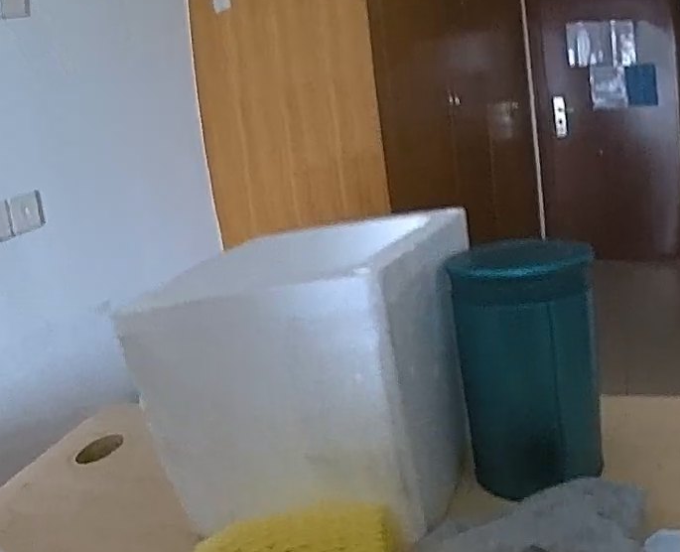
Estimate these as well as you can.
The z-distance from the camera to the spot at pixel (567, 24) is 362.6 centimetres.
Measured from the camera, the farther of the spot at pixel (262, 464) and the spot at pixel (597, 16) is the spot at pixel (597, 16).
The real-world distance between the spot at pixel (597, 16) and the spot at pixel (262, 464) is approximately 403.0 centimetres.
The 3D distance between the spot at pixel (464, 530) and the spot at pixel (405, 276) comes to 13.9 centimetres.
The range from the camera to the spot at pixel (464, 530) is 30.1 centimetres.
From the lens, the spot at pixel (148, 289) is about 168.0 centimetres away.
In this image, the depth of the spot at pixel (162, 310) is roughly 32.9 centimetres.
